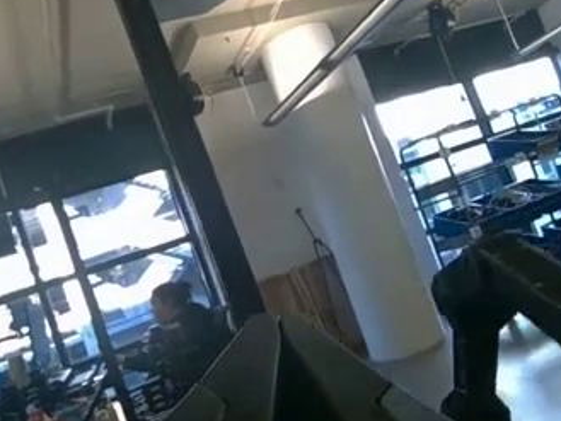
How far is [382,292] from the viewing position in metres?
4.62

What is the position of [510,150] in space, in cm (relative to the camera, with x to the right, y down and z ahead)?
(210.3, -54.4, 529.2)

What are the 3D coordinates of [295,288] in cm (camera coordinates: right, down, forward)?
(12.1, 67.6, 476.2)

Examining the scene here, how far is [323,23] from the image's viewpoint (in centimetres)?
471.6

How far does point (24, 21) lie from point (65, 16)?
0.25m

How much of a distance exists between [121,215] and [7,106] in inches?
48.91

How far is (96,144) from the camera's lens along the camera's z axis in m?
4.71

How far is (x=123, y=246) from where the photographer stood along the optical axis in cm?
455.1

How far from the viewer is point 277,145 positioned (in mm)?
5028

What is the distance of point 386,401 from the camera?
0.07 meters

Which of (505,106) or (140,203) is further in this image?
(505,106)

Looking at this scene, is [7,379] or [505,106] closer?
[7,379]

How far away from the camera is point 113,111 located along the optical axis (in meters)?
4.86

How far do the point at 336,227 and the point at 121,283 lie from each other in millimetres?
1863

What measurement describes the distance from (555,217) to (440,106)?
141.4 cm

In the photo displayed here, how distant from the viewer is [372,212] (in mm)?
4703

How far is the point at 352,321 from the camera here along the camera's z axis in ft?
15.66

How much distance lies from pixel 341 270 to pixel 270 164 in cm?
113.4

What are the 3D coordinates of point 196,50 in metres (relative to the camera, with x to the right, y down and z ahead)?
(-0.688, -1.300, 4.500)

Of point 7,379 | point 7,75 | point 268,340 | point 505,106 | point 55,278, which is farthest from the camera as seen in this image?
point 505,106

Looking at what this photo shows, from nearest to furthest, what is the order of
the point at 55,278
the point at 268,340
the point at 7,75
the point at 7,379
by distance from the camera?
the point at 268,340 < the point at 7,379 < the point at 7,75 < the point at 55,278

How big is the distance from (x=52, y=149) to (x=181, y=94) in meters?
4.33

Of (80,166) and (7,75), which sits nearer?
(7,75)
